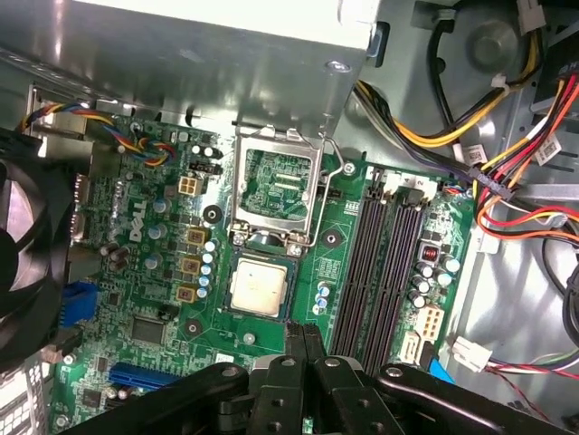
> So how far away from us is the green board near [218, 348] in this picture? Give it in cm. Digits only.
23.1
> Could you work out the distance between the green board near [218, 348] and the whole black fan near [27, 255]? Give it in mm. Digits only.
120
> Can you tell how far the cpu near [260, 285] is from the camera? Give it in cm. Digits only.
21.9
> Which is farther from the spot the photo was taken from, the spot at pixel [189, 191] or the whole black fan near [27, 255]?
spot at pixel [189, 191]
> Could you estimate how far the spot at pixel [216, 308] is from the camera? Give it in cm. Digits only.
22.9
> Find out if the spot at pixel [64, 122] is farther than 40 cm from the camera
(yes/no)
no
